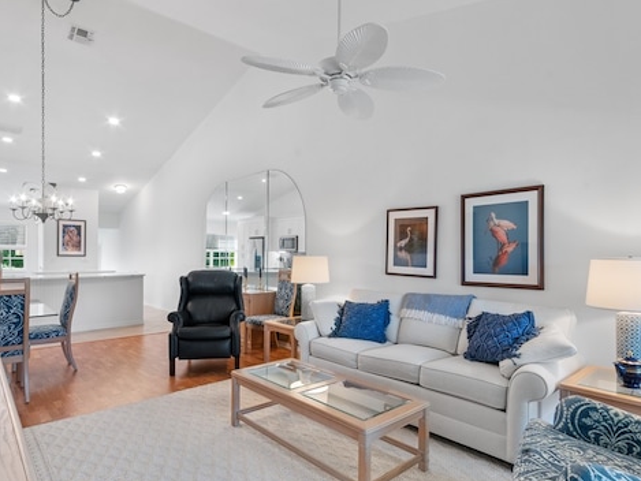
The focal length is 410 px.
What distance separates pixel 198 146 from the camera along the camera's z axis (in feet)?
22.9

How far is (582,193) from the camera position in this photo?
302 centimetres

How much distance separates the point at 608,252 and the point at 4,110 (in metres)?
7.02

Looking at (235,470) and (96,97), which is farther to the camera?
(96,97)

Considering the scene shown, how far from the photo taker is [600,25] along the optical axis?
2926 mm

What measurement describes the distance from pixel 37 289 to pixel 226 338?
3501 millimetres

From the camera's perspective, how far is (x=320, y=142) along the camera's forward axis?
4879mm

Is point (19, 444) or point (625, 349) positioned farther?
point (625, 349)

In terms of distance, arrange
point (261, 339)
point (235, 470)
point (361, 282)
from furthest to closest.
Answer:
point (261, 339)
point (361, 282)
point (235, 470)

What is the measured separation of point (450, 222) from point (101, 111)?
5.13 meters

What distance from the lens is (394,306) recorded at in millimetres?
3763

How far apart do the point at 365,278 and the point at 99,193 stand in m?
7.11

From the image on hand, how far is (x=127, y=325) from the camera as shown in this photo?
6.36 meters

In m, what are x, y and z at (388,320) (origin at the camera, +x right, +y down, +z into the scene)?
(0.61, 0.72, 3.68)

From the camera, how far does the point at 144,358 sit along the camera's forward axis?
15.0 ft

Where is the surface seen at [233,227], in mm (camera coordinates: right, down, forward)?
(-1356, -199, 6191)

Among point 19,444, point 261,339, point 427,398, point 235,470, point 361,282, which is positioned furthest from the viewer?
point 261,339

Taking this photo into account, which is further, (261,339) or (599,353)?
(261,339)

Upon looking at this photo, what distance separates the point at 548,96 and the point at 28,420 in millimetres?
4573

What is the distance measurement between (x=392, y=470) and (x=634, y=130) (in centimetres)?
268

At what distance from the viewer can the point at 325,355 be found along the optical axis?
3.50m

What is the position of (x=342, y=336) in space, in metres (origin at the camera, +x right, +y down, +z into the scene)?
(0.19, 0.86, 3.63)

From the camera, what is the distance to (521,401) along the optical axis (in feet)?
7.70
